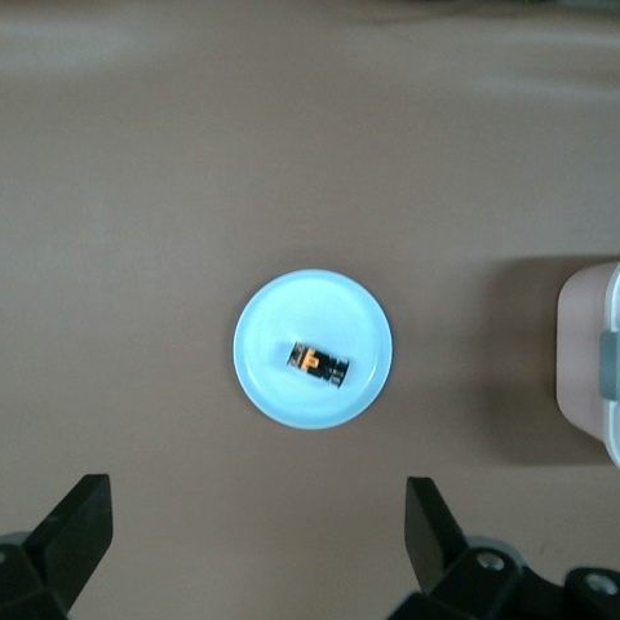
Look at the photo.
[request] Does the light blue plate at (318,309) appear on the left or right relative to the tool tip?
[reply] right
[request] camera to the light blue plate distance pls
[reply] 60 cm
